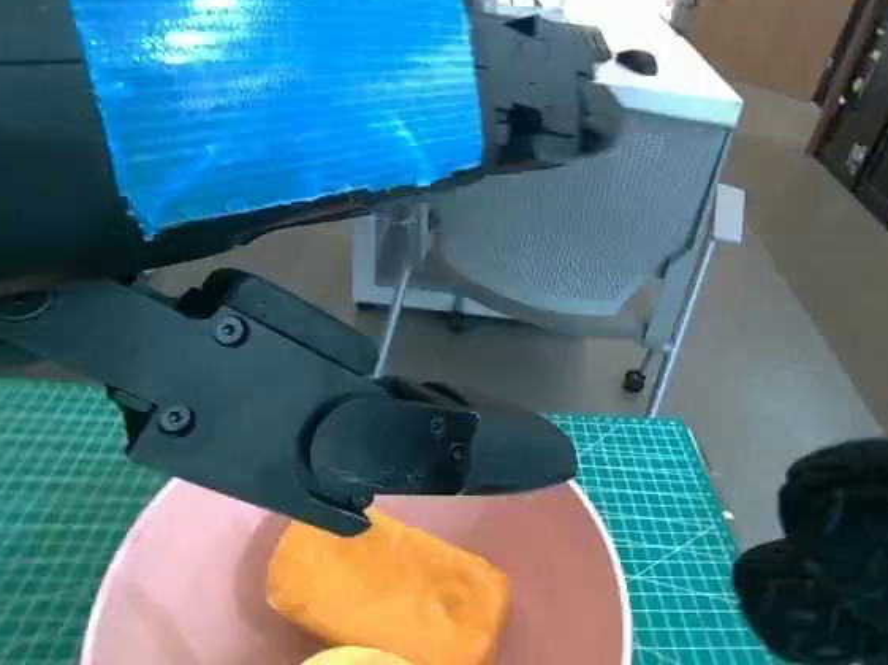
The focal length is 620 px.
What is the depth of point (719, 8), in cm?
380.2
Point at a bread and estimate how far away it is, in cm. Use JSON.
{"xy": [390, 591], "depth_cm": 27.7}
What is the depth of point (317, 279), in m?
1.864
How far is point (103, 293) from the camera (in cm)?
7.6
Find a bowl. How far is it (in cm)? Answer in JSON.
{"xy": [575, 572], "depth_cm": 27.2}
